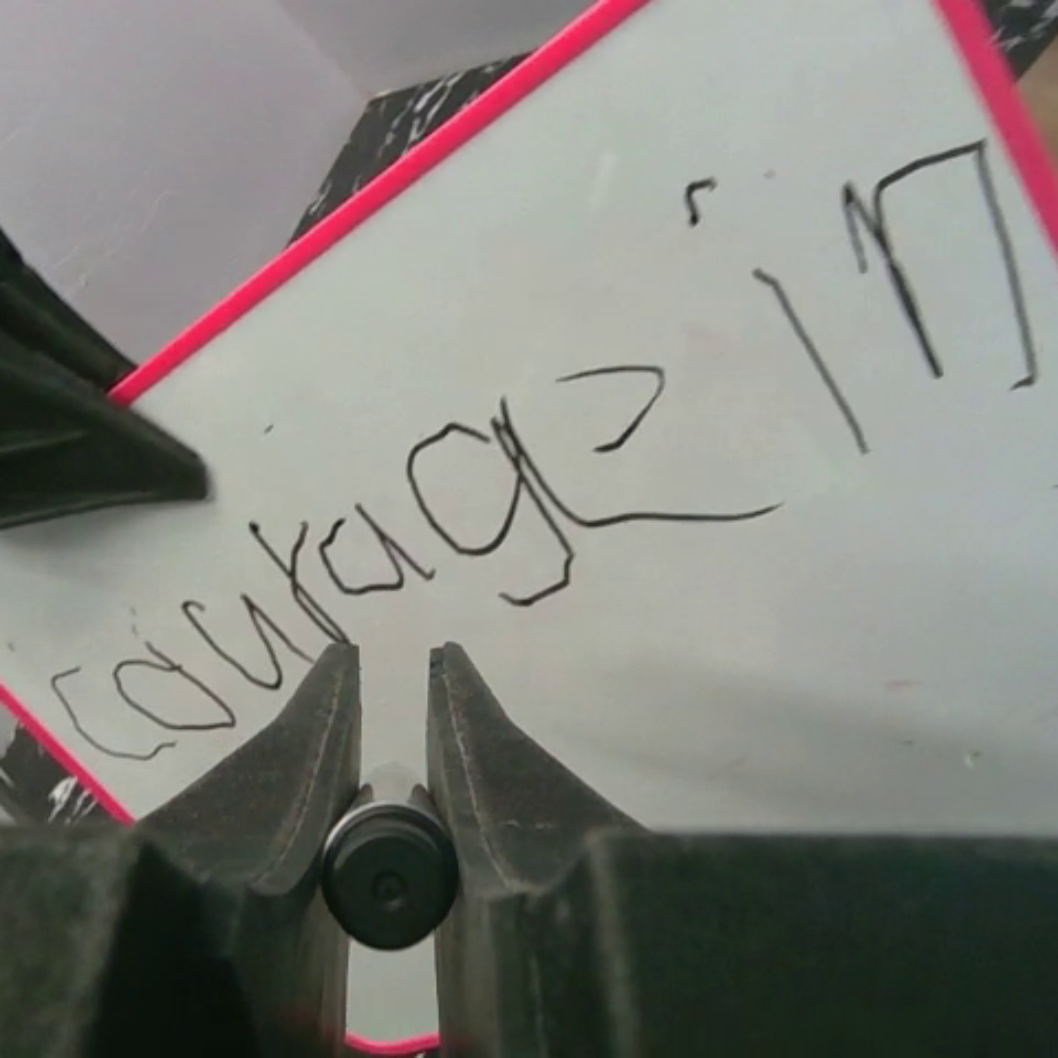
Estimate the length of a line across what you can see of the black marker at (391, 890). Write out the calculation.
Physical size ~ 1.4 cm
Opposite edges: (391, 803), (391, 951)
Size in the image = 951 - 803 = 148 px
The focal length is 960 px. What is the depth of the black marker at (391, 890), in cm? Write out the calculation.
Depth = focal length * physical size / size in the image = 960 * 1.4 / 148 = 9.1 cm
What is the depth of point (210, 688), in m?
0.32
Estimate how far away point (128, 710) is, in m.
0.34
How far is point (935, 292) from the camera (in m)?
0.21
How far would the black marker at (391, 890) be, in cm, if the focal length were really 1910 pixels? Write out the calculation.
Depth = focal length * physical size / size in the image = 1910 * 1.4 / 148 = 18.1 cm
